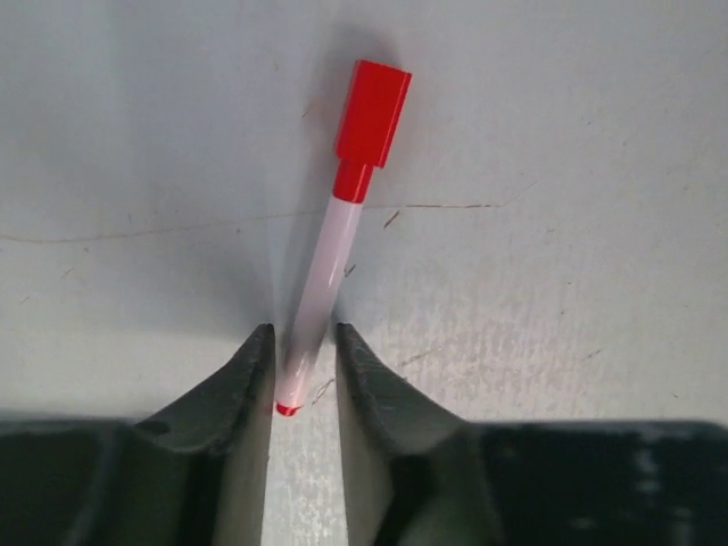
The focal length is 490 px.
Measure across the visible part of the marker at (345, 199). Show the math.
Physical size ≈ 10.6 cm
Endpoints: (282, 414), (385, 66)
Size in pixels = sqrt((385 - 282)^2 + (414 - 66)^2) = 363 px
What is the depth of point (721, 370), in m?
0.164
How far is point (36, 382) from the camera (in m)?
0.154
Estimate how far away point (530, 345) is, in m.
0.157
